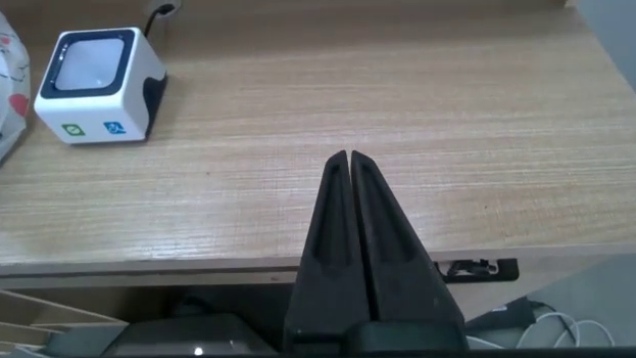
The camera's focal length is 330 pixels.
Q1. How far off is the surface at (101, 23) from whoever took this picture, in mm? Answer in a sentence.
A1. The camera depth at the surface at (101, 23) is 517 millimeters.

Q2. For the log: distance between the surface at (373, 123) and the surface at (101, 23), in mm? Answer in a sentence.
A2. The segment joining the surface at (373, 123) and the surface at (101, 23) has a length of 454 millimeters.

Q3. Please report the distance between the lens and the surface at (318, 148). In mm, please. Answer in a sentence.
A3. The picture puts the surface at (318, 148) at a depth of 378 millimeters.

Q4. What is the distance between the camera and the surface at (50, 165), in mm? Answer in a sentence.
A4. The camera is separated from the surface at (50, 165) by 368 millimeters.

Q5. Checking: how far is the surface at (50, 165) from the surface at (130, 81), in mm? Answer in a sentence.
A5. Measured point to point, the surface at (50, 165) and the surface at (130, 81) are 131 millimeters apart.

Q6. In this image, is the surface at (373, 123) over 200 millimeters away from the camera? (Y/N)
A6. Y.

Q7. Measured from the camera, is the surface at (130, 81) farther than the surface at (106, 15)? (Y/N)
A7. N.

